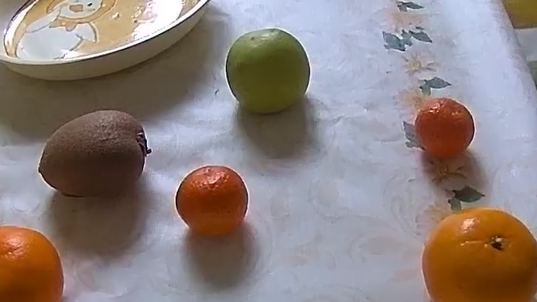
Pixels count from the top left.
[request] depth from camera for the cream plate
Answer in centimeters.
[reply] ~42.4 cm
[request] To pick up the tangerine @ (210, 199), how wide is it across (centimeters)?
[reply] ~3.6 cm
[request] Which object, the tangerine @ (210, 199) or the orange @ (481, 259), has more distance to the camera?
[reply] The tangerine
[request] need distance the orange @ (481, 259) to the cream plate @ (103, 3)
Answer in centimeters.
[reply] ~35.9 cm
